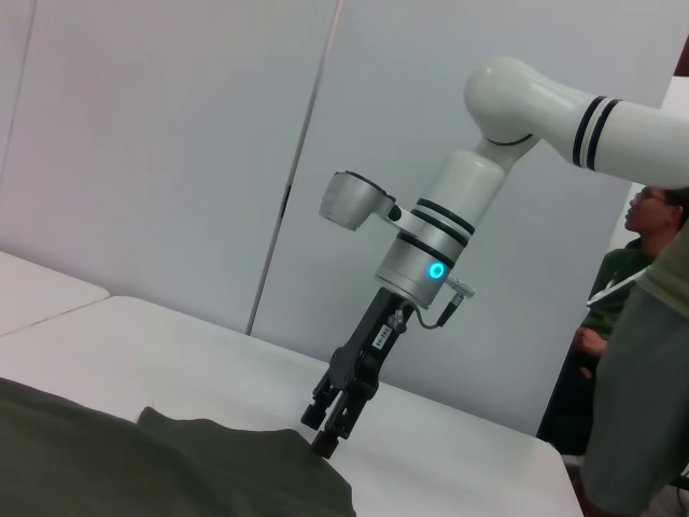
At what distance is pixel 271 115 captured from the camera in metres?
0.81

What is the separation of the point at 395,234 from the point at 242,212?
0.642ft

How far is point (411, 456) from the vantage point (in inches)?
25.39

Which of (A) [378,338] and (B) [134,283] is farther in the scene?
(B) [134,283]

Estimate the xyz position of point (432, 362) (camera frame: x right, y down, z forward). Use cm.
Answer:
(11.8, 12.5, 81.8)

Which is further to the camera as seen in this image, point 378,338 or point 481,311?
point 481,311

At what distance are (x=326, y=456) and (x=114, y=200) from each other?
1.565ft

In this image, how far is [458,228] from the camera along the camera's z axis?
20.42 inches

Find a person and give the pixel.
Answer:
(635, 269)

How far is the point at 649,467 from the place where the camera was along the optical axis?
1082mm

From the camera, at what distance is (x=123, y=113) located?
839 millimetres

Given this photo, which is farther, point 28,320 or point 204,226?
point 204,226

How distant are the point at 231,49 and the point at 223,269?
27.4 centimetres

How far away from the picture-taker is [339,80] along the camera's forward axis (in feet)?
2.57

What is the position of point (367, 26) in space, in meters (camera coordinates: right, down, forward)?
(0.035, -0.275, 0.768)

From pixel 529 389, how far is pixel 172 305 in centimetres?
46.5

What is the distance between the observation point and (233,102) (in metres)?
0.81

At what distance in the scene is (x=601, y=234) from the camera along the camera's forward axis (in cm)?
76.2
